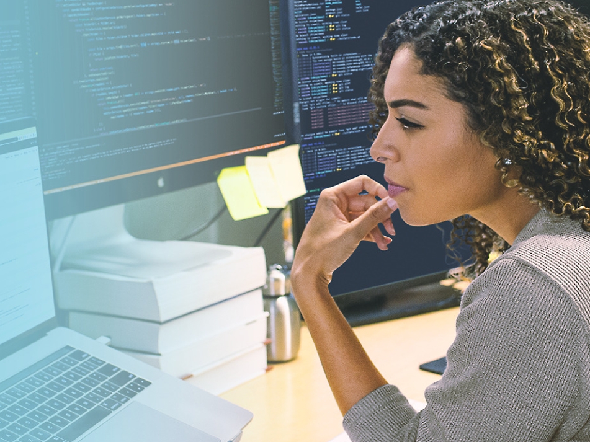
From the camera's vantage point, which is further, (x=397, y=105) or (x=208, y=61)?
(x=208, y=61)

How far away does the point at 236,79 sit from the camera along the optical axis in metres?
1.33

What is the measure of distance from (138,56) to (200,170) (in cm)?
26

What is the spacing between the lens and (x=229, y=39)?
1319 millimetres

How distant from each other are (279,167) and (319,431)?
1.52 ft

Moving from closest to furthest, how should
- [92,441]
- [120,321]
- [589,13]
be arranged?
1. [92,441]
2. [120,321]
3. [589,13]

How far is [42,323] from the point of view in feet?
2.89

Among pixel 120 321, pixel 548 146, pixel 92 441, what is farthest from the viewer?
pixel 120 321

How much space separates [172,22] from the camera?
1.18m

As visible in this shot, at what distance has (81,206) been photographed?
3.77 ft

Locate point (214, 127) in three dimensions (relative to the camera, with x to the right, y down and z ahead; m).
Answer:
(-0.12, -0.13, 1.31)

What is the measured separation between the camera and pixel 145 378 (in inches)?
37.5

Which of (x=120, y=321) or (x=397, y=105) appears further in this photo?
(x=120, y=321)

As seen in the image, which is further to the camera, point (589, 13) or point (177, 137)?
point (589, 13)

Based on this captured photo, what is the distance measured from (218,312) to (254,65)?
37 centimetres

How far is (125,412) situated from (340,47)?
0.83 metres

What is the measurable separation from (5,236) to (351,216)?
1.59 feet

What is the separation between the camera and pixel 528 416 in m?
0.78

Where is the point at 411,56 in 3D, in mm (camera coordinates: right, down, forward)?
(121, -170, 944)

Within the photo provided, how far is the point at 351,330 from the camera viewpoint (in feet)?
3.27

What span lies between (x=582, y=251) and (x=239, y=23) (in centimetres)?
69

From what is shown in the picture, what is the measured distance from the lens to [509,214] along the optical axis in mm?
980

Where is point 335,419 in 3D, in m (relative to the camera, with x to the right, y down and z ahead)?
(0.05, 0.26, 1.19)
